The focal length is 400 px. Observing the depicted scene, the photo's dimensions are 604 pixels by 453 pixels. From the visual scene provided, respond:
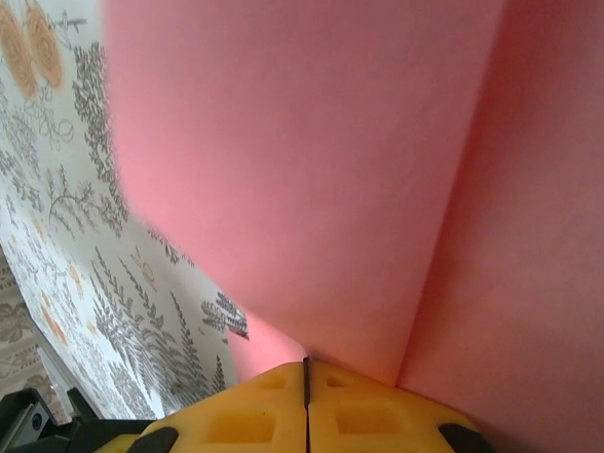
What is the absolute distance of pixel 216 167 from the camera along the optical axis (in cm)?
9.4

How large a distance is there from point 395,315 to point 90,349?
297mm

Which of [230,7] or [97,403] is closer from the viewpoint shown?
[230,7]

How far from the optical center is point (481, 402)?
0.07 meters

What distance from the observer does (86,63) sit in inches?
4.88

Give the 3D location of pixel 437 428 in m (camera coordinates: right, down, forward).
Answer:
(0.021, 0.031, 0.061)

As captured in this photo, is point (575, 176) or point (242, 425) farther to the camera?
point (242, 425)

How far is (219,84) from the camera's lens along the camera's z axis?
0.08 metres

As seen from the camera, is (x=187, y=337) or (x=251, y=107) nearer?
(x=251, y=107)

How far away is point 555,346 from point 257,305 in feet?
0.22

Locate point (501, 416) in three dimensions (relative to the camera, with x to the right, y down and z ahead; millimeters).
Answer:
(31, 30, 62)

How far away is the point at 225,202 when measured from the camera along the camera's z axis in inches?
3.79

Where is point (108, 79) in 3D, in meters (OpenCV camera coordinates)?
(-0.057, -0.043, 0.118)

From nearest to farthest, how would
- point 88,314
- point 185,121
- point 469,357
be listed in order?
point 469,357 < point 185,121 < point 88,314

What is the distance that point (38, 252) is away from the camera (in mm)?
312

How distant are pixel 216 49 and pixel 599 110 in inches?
2.56

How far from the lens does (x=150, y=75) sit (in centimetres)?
10.0

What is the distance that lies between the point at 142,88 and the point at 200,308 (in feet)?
0.22

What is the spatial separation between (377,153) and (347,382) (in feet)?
0.15

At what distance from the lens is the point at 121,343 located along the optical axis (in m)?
0.22

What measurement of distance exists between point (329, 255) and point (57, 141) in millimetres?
153

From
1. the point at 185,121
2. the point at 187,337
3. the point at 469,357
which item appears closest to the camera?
the point at 469,357

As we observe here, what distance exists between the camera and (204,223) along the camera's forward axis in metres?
0.11
